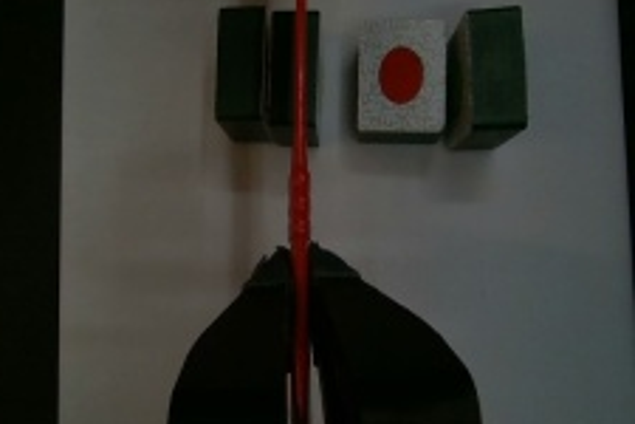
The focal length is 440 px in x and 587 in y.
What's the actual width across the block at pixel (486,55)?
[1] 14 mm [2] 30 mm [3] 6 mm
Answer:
[2]
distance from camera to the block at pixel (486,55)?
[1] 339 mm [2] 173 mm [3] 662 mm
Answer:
[2]
